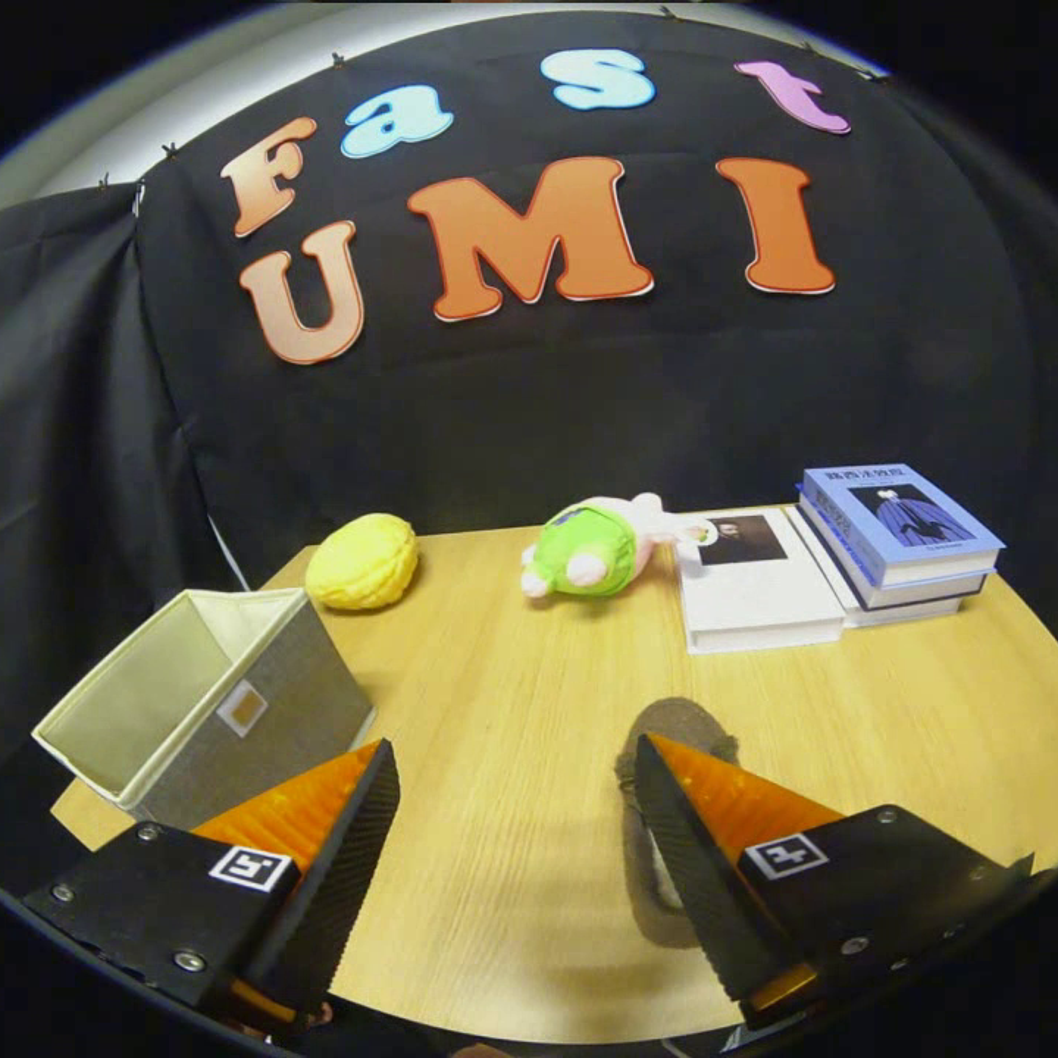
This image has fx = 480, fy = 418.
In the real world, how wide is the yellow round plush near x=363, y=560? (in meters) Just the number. 0.15
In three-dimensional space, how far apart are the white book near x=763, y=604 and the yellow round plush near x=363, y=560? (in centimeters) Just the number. 48
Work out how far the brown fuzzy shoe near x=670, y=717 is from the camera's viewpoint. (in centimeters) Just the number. 29
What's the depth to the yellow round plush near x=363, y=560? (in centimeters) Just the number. 61
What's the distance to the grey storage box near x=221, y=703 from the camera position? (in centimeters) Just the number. 25
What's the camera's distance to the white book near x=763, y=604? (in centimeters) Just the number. 42
